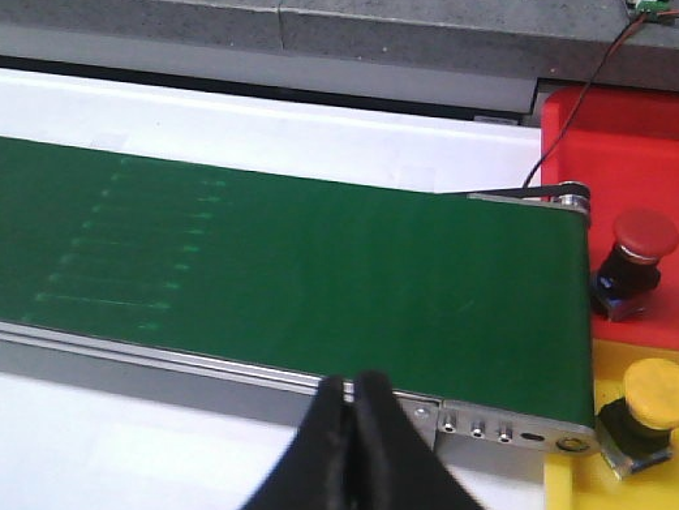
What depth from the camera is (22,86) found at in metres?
0.64

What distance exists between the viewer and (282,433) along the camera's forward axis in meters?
0.40

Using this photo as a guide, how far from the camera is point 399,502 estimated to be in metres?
0.07

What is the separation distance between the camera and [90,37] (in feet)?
1.99

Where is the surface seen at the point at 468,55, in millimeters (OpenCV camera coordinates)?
(106, -163, 526)

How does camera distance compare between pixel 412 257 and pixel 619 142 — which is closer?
pixel 412 257

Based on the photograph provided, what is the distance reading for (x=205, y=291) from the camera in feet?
1.25

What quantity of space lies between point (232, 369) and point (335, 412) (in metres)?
0.27

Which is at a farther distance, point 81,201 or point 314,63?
point 314,63

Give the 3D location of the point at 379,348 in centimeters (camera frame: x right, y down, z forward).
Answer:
(2.2, 5.2, 35.4)

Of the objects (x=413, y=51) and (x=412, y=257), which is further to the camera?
(x=413, y=51)

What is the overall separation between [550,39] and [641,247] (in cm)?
20.0

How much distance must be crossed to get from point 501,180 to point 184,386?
299 mm

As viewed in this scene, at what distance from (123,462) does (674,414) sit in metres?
0.31

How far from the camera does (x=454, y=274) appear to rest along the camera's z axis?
0.39 meters

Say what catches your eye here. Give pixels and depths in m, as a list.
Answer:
- red tray [662, 146]: 0.547 m
- yellow tray [613, 500]: 0.364 m

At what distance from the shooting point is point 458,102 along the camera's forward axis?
0.58 metres

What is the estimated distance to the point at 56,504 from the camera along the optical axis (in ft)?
1.24
